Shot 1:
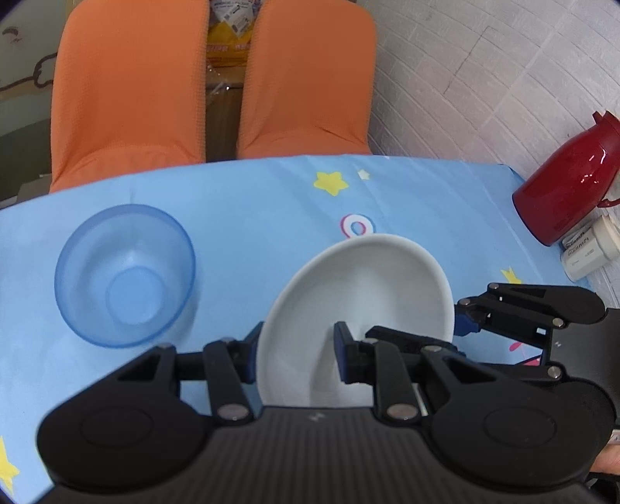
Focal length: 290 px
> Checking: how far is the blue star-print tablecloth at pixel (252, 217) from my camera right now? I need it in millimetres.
249 mm
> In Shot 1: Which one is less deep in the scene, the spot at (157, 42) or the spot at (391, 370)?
The spot at (391, 370)
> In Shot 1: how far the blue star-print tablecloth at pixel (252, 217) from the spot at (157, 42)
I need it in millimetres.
497 mm
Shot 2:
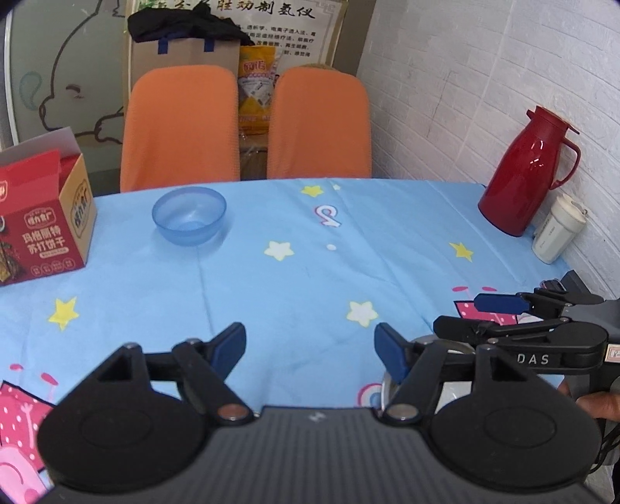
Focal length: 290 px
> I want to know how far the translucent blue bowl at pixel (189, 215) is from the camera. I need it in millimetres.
386 mm
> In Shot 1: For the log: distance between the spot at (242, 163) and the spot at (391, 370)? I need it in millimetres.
260 mm
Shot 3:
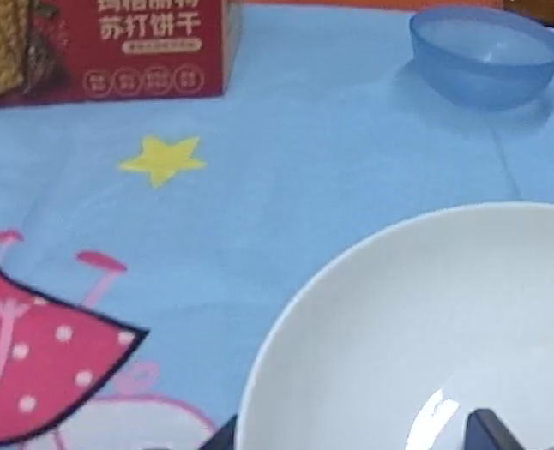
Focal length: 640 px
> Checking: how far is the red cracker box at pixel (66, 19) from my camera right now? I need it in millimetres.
363 mm
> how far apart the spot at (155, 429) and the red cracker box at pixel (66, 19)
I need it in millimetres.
261 mm
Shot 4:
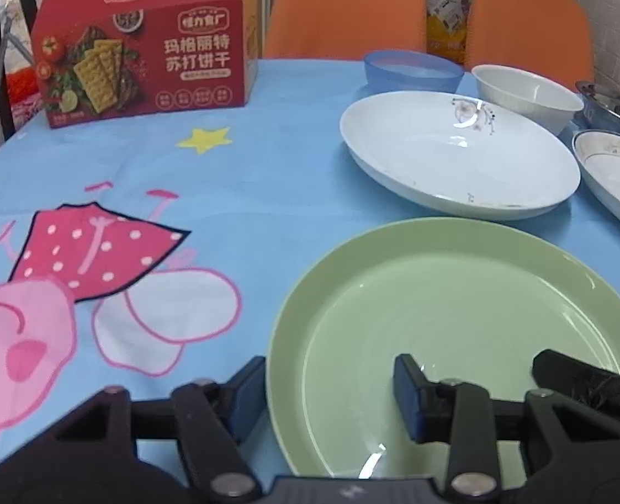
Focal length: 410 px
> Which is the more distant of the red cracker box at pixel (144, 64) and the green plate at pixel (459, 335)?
The red cracker box
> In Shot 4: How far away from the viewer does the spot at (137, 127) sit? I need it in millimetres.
357 mm
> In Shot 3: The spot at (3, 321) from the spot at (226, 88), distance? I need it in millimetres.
219 mm
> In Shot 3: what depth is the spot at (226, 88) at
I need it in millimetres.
407 mm
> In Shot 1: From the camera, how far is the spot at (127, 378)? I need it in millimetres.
65 mm
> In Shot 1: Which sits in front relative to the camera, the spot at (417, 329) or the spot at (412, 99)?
The spot at (417, 329)
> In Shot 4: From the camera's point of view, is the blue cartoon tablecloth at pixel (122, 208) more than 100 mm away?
Yep
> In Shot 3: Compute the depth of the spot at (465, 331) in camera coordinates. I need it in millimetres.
178 mm
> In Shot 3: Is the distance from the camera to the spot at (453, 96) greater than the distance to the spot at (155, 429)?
Yep
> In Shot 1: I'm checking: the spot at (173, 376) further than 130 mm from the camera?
Nope
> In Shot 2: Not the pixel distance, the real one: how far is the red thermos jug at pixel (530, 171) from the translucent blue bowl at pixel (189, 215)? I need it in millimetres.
649 mm
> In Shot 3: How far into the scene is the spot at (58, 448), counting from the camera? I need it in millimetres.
205 mm
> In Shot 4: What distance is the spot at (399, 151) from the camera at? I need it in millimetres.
306 mm
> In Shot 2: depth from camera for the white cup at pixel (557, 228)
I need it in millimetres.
454 mm
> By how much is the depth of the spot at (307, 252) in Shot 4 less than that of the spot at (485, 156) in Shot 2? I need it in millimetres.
462 mm
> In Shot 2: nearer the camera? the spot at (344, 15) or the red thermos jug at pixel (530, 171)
The red thermos jug at pixel (530, 171)
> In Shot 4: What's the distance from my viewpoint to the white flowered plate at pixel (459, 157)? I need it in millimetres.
305 mm
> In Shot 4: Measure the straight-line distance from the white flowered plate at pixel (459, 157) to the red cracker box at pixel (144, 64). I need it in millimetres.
300 mm
